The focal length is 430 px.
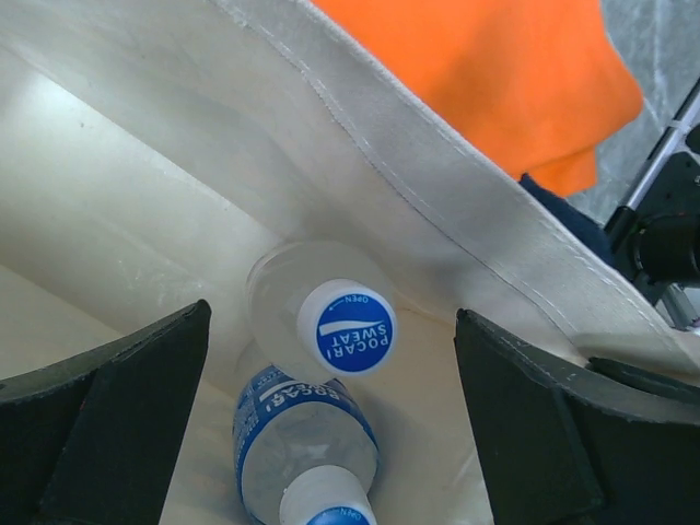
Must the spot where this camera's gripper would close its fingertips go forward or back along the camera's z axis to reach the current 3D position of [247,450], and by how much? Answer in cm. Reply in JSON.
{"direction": "forward", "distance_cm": 2.5}

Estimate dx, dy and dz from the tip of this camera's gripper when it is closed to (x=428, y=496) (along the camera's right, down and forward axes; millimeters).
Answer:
(35, 66, 5)

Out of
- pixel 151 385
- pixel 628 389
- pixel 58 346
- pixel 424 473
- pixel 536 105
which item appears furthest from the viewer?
pixel 536 105

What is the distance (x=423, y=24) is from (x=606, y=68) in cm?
16.8

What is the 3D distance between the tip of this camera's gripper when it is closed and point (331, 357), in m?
0.020

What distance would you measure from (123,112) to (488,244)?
0.272 metres

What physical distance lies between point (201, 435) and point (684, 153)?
499 mm

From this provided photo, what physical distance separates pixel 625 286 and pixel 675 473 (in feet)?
0.225

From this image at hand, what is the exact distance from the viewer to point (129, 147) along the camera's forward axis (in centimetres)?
30.2

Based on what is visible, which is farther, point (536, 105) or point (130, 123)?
point (536, 105)

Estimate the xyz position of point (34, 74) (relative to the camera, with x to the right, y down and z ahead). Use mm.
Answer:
(-210, -128, 284)

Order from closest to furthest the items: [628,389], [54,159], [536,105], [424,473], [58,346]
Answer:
[628,389] → [424,473] → [58,346] → [54,159] → [536,105]

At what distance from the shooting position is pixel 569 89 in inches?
13.81

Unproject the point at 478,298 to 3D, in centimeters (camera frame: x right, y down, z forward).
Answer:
(4.3, 1.1, 14.2)

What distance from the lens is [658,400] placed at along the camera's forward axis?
0.076m

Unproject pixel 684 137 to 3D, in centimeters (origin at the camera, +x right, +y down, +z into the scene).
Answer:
(33.9, -12.9, 42.7)

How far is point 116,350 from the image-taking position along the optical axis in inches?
3.87

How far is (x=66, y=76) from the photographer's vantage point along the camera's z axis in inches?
10.80

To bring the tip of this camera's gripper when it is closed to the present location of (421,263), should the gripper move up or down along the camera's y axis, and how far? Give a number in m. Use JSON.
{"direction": "up", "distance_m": 0.018}

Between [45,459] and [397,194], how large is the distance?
3.75 inches

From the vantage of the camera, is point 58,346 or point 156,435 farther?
point 58,346

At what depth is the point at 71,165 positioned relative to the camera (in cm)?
29.3

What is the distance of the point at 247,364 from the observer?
31.9cm

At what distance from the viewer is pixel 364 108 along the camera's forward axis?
10.0cm

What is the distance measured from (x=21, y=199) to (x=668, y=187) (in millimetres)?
552

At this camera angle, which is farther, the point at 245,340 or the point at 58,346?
the point at 245,340

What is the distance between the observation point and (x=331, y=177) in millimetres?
143
